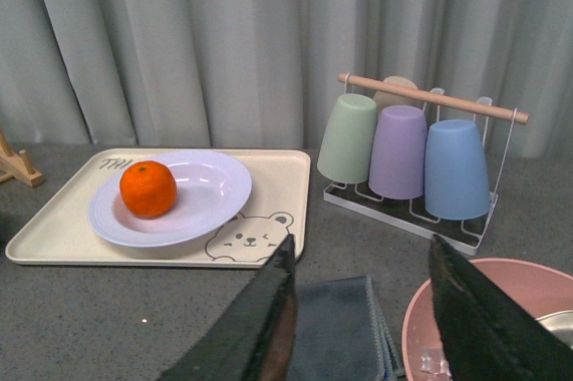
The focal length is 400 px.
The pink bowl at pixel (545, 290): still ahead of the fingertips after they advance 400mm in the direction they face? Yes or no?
No.
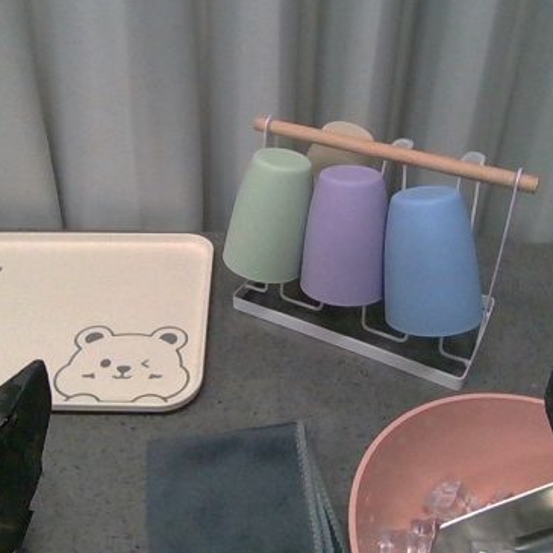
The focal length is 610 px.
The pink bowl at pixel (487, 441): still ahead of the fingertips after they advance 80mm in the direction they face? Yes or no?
Yes.
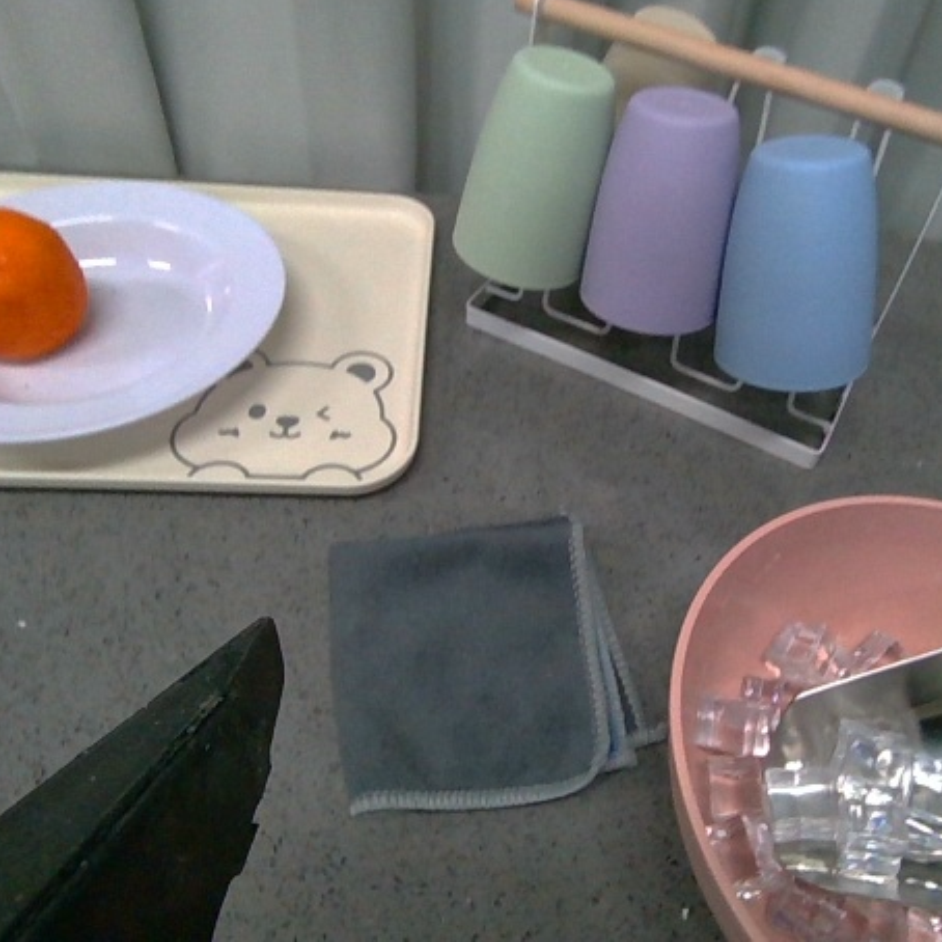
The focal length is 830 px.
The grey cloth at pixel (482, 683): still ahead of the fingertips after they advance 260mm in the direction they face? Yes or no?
No.
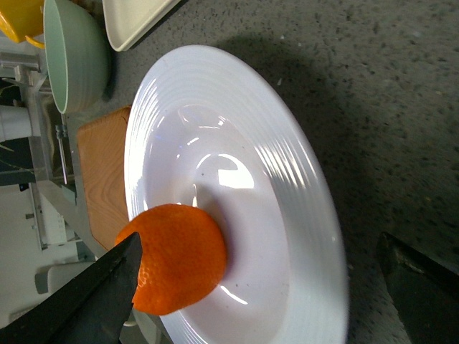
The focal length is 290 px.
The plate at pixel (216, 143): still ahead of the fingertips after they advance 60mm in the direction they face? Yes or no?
Yes.
